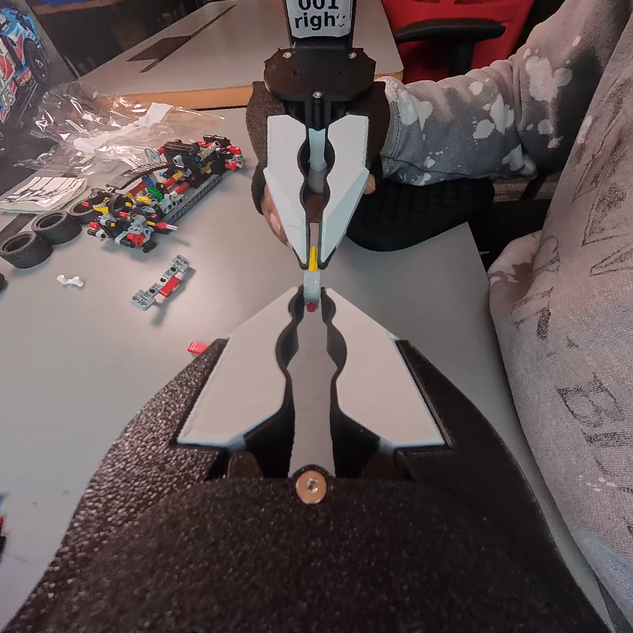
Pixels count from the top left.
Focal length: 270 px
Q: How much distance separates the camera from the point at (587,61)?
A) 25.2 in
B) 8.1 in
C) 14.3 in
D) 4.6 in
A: B
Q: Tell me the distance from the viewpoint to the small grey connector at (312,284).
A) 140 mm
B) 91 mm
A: A
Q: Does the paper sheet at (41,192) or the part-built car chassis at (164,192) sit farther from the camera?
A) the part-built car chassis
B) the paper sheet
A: B
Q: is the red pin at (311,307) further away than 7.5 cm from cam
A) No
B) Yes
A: B
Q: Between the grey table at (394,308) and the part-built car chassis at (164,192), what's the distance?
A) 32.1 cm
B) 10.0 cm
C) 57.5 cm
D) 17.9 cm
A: A
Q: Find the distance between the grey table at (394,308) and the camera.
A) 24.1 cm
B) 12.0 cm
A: A
